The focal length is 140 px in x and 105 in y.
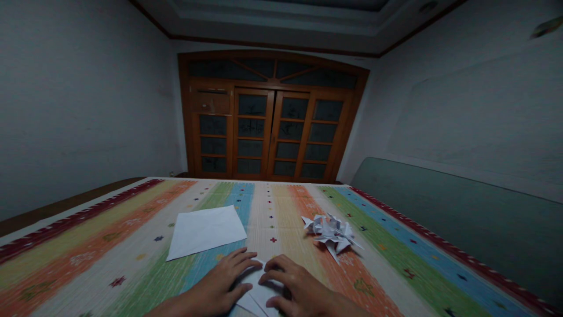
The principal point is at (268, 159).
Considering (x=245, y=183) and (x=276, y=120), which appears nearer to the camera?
(x=245, y=183)

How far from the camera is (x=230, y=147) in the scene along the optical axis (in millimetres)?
2271

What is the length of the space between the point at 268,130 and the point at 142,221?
197.8cm

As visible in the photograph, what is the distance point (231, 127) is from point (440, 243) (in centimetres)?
230.0

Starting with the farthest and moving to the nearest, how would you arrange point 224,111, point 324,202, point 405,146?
point 224,111
point 405,146
point 324,202

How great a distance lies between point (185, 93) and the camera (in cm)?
189.0

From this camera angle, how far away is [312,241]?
442mm

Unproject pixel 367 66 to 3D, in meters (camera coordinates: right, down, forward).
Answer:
(1.226, -1.528, 1.702)

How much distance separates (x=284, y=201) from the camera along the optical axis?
0.69 meters

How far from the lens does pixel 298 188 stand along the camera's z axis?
85.6cm

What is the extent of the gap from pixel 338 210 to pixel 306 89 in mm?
2046

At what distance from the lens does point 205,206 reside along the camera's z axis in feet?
1.98

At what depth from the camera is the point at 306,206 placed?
656 mm

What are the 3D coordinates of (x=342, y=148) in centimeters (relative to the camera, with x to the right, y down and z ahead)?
(123.3, -23.9, 232.3)

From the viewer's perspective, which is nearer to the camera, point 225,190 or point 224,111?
point 225,190

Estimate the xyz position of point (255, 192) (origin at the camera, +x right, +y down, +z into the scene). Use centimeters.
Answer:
(-7.9, 24.4, 75.8)

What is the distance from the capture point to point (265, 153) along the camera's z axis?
2.37 m

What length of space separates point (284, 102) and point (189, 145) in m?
1.76

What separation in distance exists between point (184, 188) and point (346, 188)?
1.01m

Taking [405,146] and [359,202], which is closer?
[359,202]

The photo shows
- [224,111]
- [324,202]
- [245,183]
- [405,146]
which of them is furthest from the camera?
[224,111]

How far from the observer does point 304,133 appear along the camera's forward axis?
2.19 metres

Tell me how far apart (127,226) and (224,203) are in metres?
0.32
